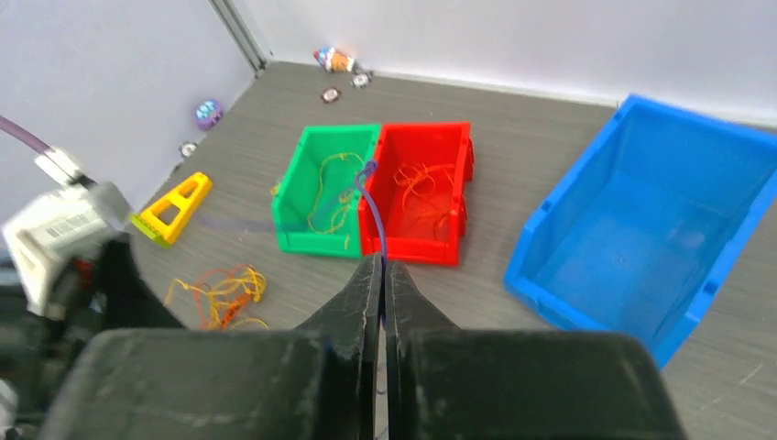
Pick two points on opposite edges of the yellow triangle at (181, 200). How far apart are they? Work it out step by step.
Physical span ≈ 12.0 cm
Endpoints: (154, 230), (204, 175)
Span in pixels = sqrt((204 - 154)^2 + (230 - 175)^2) = 74 px
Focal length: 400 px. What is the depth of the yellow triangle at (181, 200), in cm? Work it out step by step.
Distance = focal length * physical span / span in pixels = 400 * 12.0 / 74 = 64.9 cm
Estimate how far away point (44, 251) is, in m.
0.221
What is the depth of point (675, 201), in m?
0.456
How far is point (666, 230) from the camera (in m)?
0.442
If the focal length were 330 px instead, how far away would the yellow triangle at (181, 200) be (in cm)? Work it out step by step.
Distance = focal length * physical span / span in pixels = 330 * 12.0 / 74 = 53.5 cm
